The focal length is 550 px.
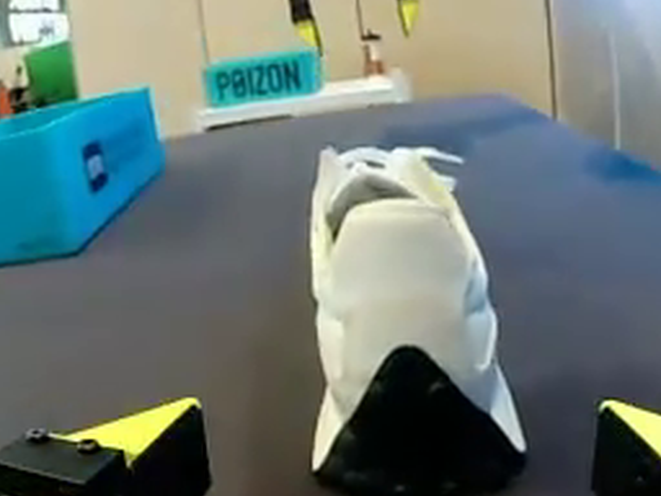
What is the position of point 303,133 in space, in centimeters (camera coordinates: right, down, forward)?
(-5.1, -20.5, 96.5)

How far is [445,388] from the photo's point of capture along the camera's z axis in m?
0.180

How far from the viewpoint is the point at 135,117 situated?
75.8cm

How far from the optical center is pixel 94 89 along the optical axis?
8.678ft

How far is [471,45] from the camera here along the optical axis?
2.144 meters

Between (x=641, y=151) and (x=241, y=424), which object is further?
(x=641, y=151)

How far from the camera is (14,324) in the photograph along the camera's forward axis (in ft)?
1.359

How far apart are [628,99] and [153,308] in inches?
94.66

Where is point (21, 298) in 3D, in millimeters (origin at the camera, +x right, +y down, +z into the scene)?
(-294, 52, 459)

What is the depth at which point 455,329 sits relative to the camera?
0.604 feet

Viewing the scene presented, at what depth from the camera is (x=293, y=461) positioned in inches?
9.64

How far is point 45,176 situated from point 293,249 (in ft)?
0.911

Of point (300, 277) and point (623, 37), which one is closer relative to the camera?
point (300, 277)

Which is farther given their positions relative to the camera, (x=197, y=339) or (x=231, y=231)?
(x=231, y=231)

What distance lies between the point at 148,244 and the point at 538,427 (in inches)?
17.12

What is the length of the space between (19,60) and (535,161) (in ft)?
18.907

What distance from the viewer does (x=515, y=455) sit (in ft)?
0.685

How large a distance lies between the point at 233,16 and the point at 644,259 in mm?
2428

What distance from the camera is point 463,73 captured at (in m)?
2.200

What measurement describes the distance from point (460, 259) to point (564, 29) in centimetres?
227.8

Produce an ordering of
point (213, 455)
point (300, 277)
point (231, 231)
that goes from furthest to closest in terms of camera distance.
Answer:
1. point (231, 231)
2. point (300, 277)
3. point (213, 455)

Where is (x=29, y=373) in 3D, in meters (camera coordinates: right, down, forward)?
(-0.216, 0.091, 0.340)

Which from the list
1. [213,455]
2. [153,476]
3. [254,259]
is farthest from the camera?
[254,259]
